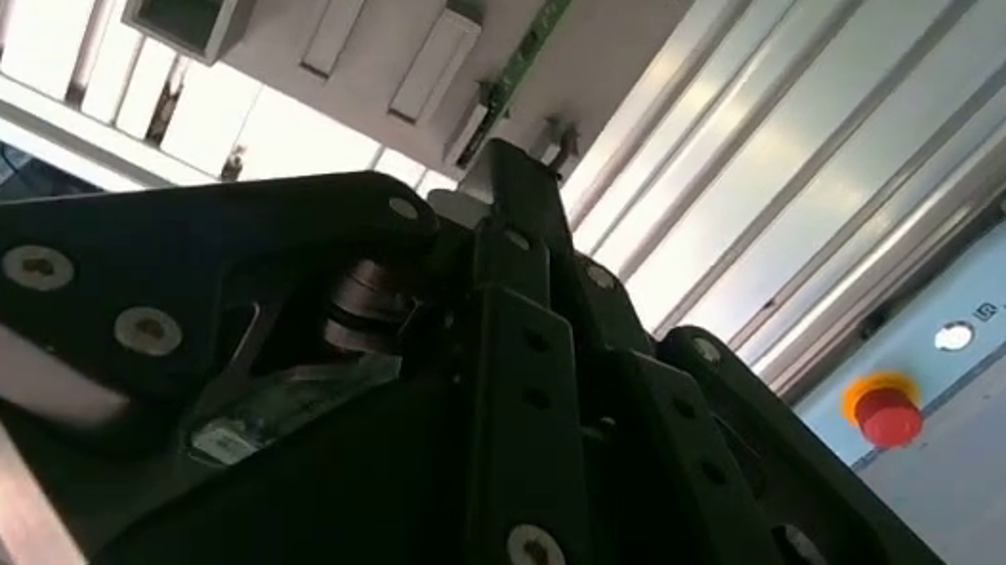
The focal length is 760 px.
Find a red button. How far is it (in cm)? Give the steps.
Position in the image: (888, 417)
Edges: (874, 389), (902, 446)
Span in the image = √((902 − 874)² + (446 − 389)²) = 64 px
Actual span ≈ 3.1 cm
Depth = focal length × actual span / span in the image = 760 × 3.1 / 64 = 36.8 cm
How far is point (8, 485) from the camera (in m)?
0.071
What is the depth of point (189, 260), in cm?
8.7
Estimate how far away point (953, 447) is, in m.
0.406
